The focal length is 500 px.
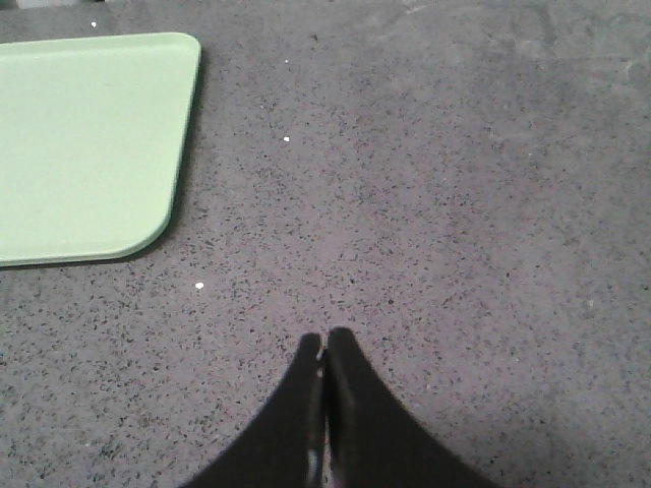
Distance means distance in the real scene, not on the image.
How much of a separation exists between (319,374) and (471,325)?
0.211 m

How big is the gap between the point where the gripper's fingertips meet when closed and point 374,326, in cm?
17.3

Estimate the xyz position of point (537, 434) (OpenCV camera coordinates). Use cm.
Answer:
(10.5, 9.8, 24.6)

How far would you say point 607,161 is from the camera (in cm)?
36.0

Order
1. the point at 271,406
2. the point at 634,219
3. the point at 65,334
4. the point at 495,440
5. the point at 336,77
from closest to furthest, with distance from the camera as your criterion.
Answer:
the point at 271,406 < the point at 495,440 < the point at 65,334 < the point at 634,219 < the point at 336,77

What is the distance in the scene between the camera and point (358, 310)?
29.3 cm

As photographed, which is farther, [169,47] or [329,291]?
[169,47]

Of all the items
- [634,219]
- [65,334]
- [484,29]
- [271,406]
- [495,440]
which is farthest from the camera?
[484,29]

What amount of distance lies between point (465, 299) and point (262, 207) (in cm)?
14.7

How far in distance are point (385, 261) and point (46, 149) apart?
0.923ft

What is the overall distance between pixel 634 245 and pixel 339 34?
1.051ft

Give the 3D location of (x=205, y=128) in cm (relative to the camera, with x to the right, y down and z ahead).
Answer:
(-9.4, -8.4, 40.6)

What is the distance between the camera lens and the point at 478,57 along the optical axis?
451 mm

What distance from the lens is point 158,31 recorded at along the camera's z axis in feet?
1.674

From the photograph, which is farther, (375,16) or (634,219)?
(375,16)

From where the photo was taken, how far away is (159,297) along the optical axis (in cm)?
30.6

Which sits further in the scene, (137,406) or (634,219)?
(634,219)

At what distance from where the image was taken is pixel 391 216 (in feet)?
1.107

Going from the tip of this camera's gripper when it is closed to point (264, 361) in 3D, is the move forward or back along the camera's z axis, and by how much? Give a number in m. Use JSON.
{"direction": "forward", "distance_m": 0.159}

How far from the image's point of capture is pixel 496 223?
32.9 cm

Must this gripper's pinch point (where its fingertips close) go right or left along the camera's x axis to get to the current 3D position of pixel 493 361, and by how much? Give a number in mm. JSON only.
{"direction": "right", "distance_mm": 89}

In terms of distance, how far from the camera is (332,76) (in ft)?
1.457

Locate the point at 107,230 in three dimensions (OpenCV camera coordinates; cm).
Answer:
(-14.5, -0.1, 33.9)

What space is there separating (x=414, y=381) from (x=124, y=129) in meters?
0.300

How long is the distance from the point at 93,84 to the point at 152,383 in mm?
299

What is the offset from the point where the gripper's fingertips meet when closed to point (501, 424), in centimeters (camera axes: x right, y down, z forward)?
(8.6, 6.3, 13.3)

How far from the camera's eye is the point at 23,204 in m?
0.359
